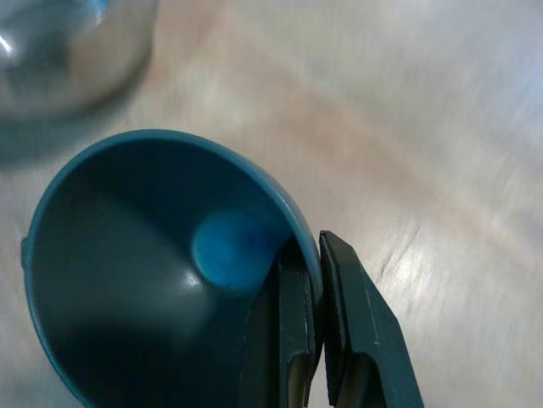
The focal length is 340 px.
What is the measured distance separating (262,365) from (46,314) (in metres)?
0.073

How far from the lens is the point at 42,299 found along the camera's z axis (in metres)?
0.097

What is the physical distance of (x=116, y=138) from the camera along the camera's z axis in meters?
0.084

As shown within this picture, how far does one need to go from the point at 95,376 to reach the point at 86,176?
0.059 metres

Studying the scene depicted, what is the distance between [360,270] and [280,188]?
0.026m

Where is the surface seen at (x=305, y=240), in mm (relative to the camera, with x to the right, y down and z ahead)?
(8, 9, 76)

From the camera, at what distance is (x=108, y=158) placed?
0.290 ft

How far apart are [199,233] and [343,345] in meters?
0.087

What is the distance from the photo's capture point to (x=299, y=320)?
0.063m

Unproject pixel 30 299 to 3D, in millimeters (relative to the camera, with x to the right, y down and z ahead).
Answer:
(-65, 28, 95)

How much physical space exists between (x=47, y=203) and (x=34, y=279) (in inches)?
0.89

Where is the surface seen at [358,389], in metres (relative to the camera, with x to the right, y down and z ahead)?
(0.016, 0.034, 0.061)

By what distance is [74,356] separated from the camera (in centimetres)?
9.9

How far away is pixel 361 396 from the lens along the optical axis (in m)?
0.062

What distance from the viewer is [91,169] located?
0.297ft

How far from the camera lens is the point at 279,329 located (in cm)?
6.2

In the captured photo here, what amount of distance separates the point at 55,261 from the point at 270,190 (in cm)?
7.0

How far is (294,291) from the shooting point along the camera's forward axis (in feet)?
0.225
